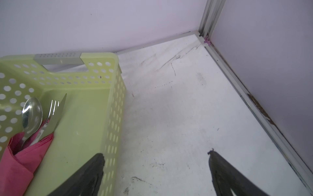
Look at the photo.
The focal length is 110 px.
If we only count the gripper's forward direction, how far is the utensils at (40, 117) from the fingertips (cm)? Roughly 11.0 centimetres.
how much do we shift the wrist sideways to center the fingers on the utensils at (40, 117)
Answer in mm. Left by 217 millimetres.
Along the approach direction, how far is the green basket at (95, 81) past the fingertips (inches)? Roughly 6.0 inches.
